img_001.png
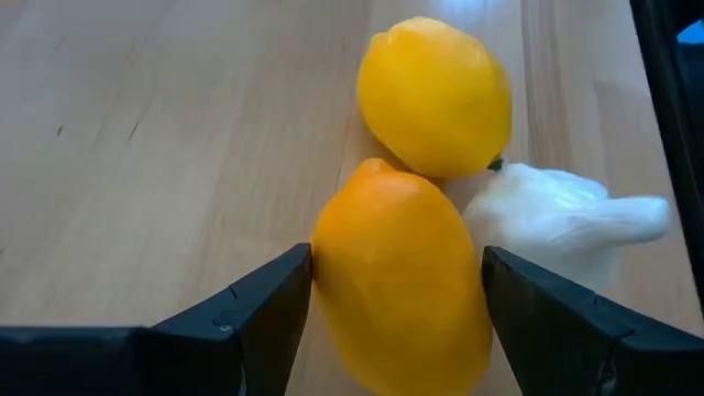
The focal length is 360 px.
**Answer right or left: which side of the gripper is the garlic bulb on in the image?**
right

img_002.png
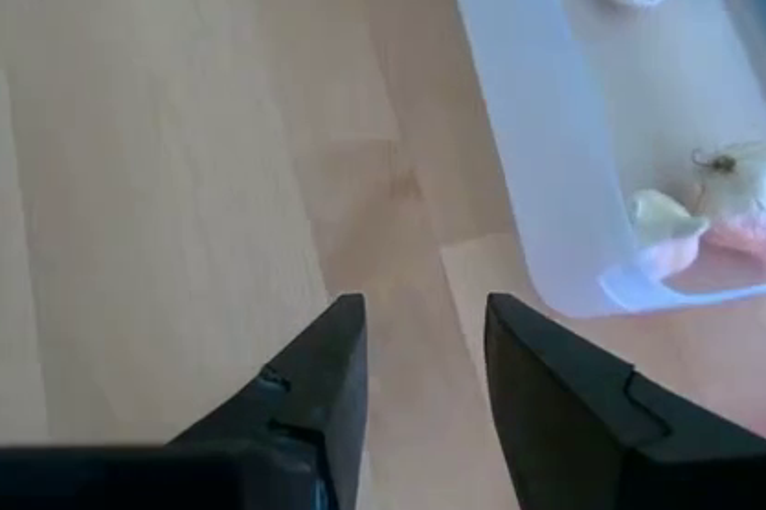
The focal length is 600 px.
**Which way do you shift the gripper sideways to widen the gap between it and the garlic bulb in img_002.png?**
left

